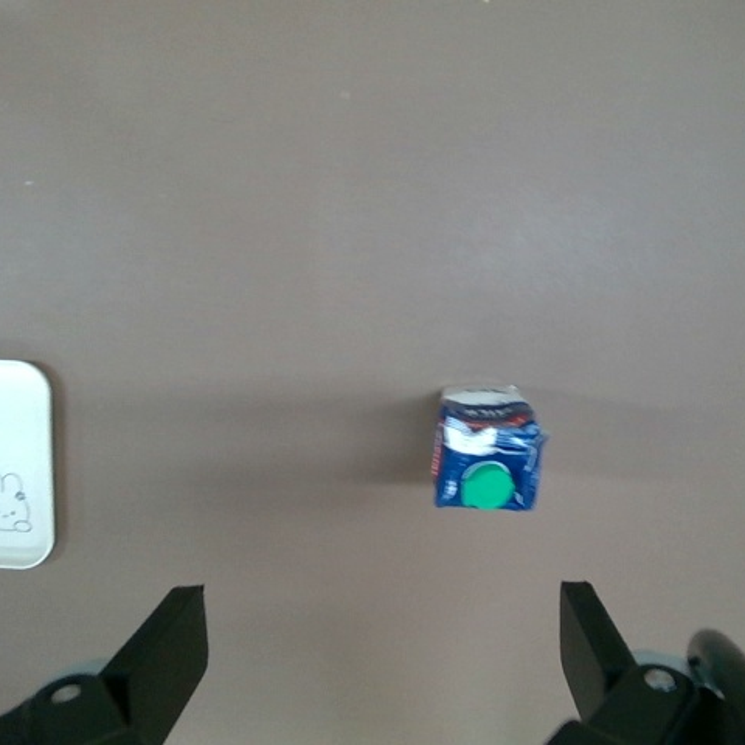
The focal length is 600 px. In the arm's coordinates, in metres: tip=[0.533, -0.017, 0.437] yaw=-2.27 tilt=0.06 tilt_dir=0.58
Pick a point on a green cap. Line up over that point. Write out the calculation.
Green cap: at (486, 481)
Going straight down, the gripper lands at: (432, 391)
Error right in the picture ≈ 0.042 m
Error up in the picture ≈ -0.036 m
Picture right, in the arm's axes = (cos(yaw), sin(yaw)) = (cos(-2.27), sin(-2.27)) = (-0.644, -0.765)
Picture up, in the arm's axes = (-sin(yaw), cos(yaw)) = (0.765, -0.644)
Move = error right × picture right + error up × picture up = 0.042 × (-0.644, -0.765) + (-0.036) × (0.765, -0.644) = (-0.055, -0.009) m
New position = tip + move = (0.533, -0.017) + (-0.055, -0.009) = (0.478, -0.026) m
Distance to move = √((-0.055)² + (-0.009)²) = 0.056 m
Lined up to begin with (within 0.02 m)? 0.056 ≥ 0.02, so no
